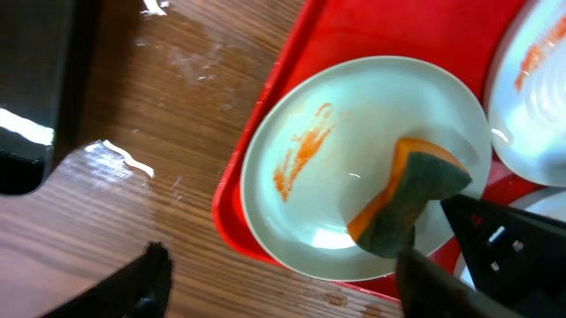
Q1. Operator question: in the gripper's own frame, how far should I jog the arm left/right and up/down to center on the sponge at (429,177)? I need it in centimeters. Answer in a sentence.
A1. It's 10.0 centimeters to the right and 2.4 centimeters down in the gripper's frame.

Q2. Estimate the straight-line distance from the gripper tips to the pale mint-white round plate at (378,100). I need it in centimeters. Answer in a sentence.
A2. The pale mint-white round plate at (378,100) lies roughly 14.8 centimeters from the fingertips.

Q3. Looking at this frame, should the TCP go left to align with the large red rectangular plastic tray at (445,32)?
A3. no

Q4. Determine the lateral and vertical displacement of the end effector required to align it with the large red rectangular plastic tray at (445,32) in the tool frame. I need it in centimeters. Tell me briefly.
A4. Move 10.8 centimeters to the right and 6.5 centimeters up.

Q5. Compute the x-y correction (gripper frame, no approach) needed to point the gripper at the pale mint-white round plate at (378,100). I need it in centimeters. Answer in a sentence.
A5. Move the gripper 6.7 centimeters to the right and 2.1 centimeters up.

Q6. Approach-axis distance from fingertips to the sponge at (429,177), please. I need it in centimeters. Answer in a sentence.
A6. The fingertips would draw even with the sponge at (429,177) after a forward move of 9.9 centimeters.

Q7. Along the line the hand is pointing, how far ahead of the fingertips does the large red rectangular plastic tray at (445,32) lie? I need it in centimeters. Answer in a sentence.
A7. The approach depth from the fingertips to the large red rectangular plastic tray at (445,32) is about 13.6 centimeters.

